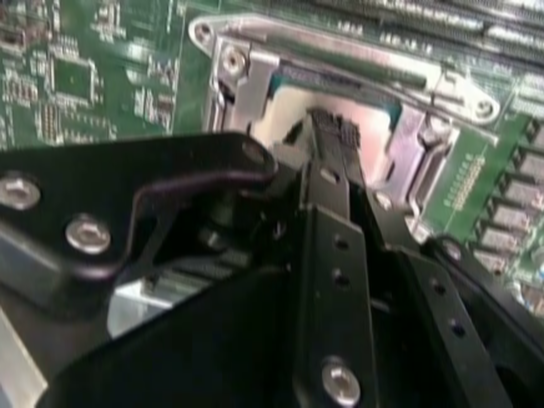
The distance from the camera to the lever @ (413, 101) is one hundred fifty-two millimetres.
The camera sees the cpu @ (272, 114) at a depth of one hundred sixty-one millimetres.
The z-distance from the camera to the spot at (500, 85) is one hundred forty-nine millimetres.
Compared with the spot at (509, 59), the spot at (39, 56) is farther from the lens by thirty-one millimetres.
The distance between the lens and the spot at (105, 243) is seventy-one millimetres.
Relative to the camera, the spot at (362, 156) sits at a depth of one hundred sixty-four millimetres.
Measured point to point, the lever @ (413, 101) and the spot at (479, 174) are thirty-eight millimetres apart.
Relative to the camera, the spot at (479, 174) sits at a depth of one hundred sixty-seven millimetres.
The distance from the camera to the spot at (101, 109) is one hundred eighty-one millimetres.
